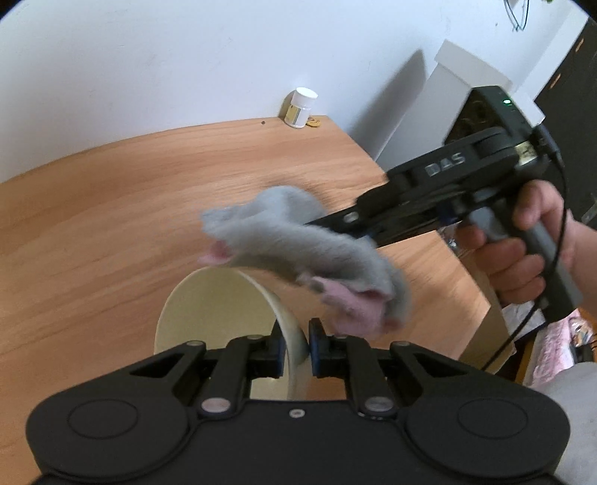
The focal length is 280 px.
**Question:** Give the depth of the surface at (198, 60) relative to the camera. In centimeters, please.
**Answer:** Roughly 36.0cm.

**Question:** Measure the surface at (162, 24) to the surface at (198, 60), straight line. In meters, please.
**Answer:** My estimate is 0.099m.

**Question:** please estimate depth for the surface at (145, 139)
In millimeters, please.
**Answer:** Looks like 416mm.

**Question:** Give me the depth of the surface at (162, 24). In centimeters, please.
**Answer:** That's 26.9cm.

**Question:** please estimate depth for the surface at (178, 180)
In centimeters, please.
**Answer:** Roughly 38.1cm.

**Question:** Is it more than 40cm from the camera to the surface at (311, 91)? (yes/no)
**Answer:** yes

